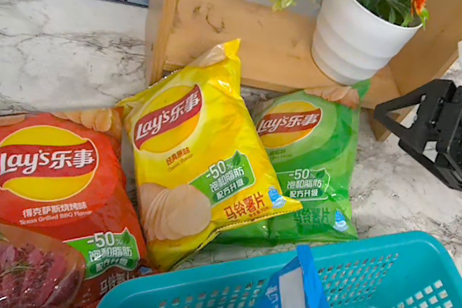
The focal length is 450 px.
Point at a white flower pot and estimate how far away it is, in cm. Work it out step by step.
Position in the image: (357, 41)
Endpoints: (317, 20), (389, 60)
Apparent span = √((389 − 317)² + (60 − 20)²) = 82 px
Actual span ≈ 10.1 cm
Distance from the camera = focal length × actual span / apparent span = 450 × 10.1 / 82 = 55.4 cm
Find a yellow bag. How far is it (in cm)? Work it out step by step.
Position in the image: (209, 189)
Endpoints: (136, 178), (256, 133)
Apparent span = √((256 − 136)² + (178 − 133)²) = 128 px
Actual span ≈ 12.4 cm
Distance from the camera = focal length × actual span / apparent span = 450 × 12.4 / 128 = 43.6 cm
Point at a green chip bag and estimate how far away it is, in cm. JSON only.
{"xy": [308, 125], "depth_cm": 49.5}
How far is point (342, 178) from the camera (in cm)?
46.0
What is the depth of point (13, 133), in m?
0.396
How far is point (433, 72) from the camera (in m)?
0.605
